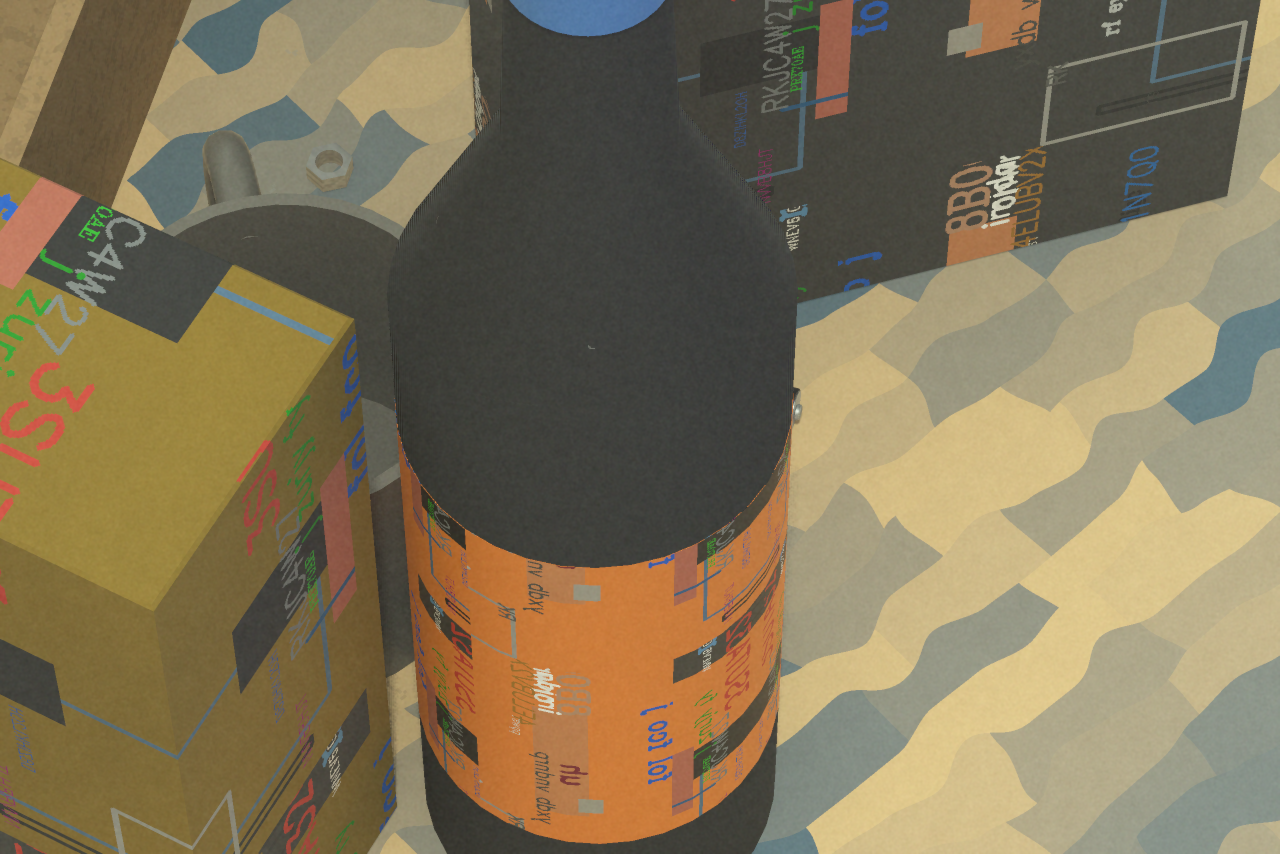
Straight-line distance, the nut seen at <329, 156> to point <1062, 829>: 9 inches.
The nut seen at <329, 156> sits 46 inches from the camera.
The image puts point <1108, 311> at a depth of 45 inches.
